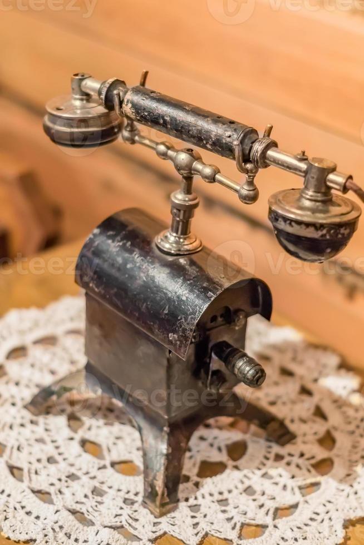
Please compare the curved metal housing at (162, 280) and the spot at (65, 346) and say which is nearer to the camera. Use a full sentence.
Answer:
Of the curved metal housing at (162, 280) and the spot at (65, 346), the camera is closer to the curved metal housing at (162, 280).
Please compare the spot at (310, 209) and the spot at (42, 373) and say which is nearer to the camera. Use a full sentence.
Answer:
Of the spot at (310, 209) and the spot at (42, 373), the camera is closer to the spot at (310, 209).
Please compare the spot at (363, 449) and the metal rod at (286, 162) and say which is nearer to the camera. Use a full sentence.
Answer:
Of the spot at (363, 449) and the metal rod at (286, 162), the camera is closer to the metal rod at (286, 162).
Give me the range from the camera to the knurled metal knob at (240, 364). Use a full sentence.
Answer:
The estimated depth of the knurled metal knob at (240, 364) from the camera is 71.4 centimetres.
